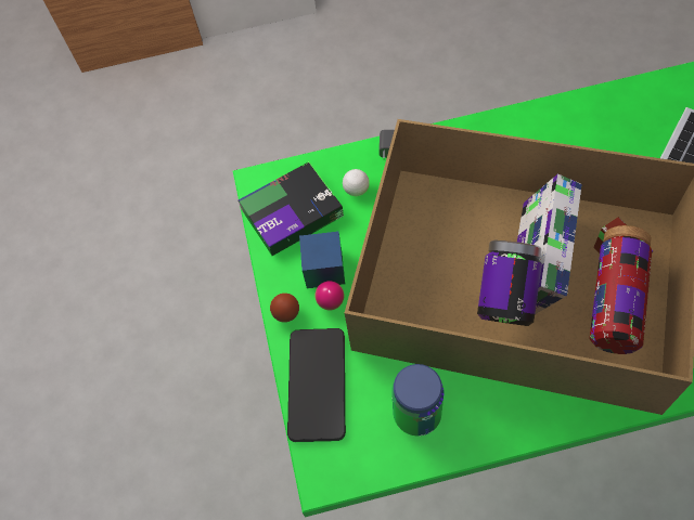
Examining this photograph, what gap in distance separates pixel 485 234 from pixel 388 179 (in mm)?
164

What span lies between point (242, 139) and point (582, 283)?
139.6 centimetres

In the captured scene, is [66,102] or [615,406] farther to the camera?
[66,102]

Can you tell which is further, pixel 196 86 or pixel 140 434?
pixel 196 86

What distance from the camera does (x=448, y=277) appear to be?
1082 millimetres

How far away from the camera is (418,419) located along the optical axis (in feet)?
3.01

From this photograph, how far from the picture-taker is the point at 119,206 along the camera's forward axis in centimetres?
217.1

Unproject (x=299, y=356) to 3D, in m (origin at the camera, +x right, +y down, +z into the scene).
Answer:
(-0.063, 0.129, 1.036)

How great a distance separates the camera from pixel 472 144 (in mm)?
1076

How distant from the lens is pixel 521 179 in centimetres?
111.8

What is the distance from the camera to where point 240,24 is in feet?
7.99

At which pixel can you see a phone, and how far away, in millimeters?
[317, 386], 1014 millimeters

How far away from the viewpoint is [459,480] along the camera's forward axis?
174.8 centimetres

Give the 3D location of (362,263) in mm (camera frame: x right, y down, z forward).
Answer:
(20, 5, 981)

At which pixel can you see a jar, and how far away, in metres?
[621,290], 0.934 metres

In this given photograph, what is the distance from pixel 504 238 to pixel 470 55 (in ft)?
4.51

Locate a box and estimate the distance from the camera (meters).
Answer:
(291, 208), 1.124 meters

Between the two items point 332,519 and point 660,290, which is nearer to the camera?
point 660,290

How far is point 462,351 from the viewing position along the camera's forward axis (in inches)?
37.49

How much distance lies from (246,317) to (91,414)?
0.44 metres
